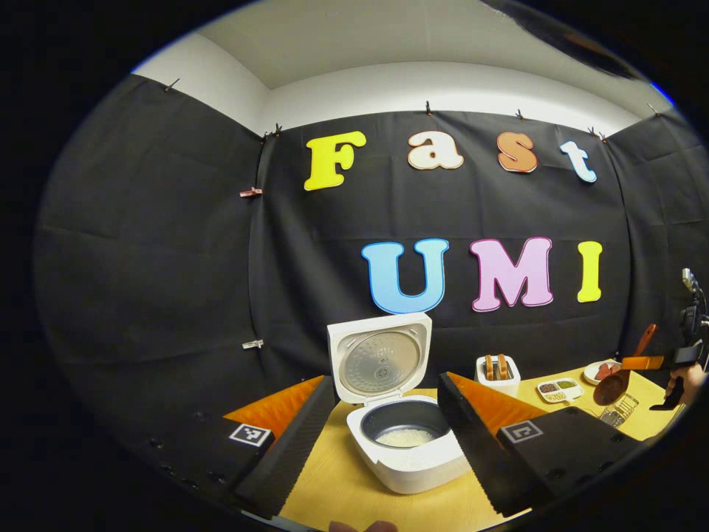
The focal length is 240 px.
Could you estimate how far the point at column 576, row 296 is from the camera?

640 millimetres

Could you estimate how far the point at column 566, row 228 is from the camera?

668 millimetres

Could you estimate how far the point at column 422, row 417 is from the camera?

445 millimetres

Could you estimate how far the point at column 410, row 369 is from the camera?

506 millimetres

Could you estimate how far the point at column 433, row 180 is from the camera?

836 millimetres

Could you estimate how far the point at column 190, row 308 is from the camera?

646 millimetres

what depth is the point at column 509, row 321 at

720 millimetres

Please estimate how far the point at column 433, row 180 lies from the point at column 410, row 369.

762 millimetres

